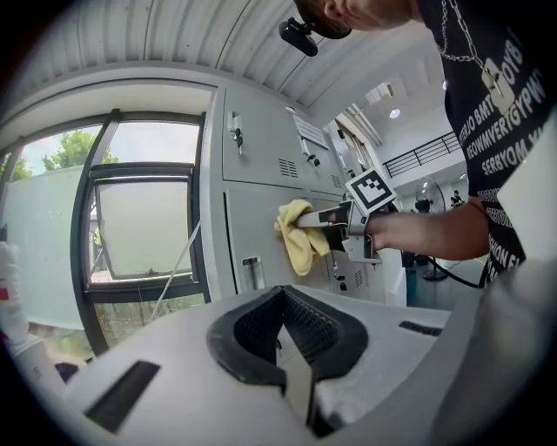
Operator: distance the spot at pixel column 165, row 191 and the cloth seen at column 299, row 234
In millimeters, please.
Robot: 1078 mm
Operator: Along the viewing direction, how far away is the cloth seen at column 299, row 234? In millimeters, please.
Robot: 271 mm
Operator: the depth at the spot at pixel column 198, row 125? In millimeters, please.
Robot: 1032 mm
Operator: Determine whether the spot at pixel column 284, row 177 is positioned at a distance of less than 800 mm from the camera.
Robot: Yes
Operator: What's the z-distance of the spot at pixel column 364, row 181 from the camera? In millimeters, please.
Robot: 193 mm
Operator: Who is nearer to the camera, the spot at pixel column 248, row 179 or the spot at pixel column 165, row 191?
Robot: The spot at pixel column 248, row 179
Operator: How far is the spot at pixel column 257, row 211 from me, looking through this camera? In millimeters, please.
Robot: 306 mm
Operator: How far does the camera sit from the spot at pixel column 338, row 263? In millimeters, please.
Robot: 436 mm
